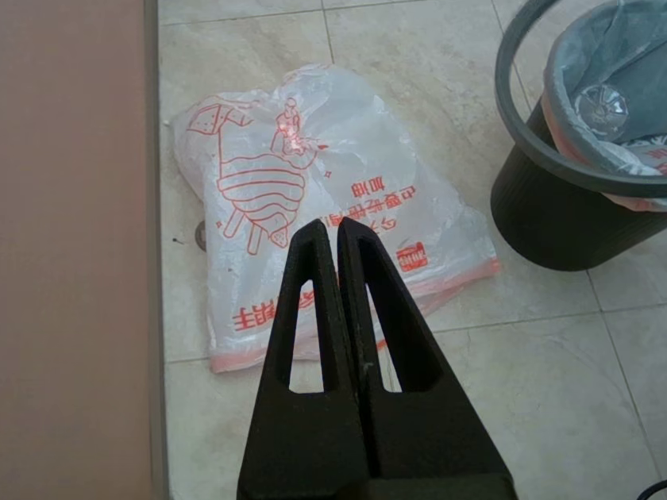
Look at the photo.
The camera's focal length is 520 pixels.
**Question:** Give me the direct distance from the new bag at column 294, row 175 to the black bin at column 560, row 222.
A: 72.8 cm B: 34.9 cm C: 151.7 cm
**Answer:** B

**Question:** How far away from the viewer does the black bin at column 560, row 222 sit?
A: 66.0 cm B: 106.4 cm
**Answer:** A

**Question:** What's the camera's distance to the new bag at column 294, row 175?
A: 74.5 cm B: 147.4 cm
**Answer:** A

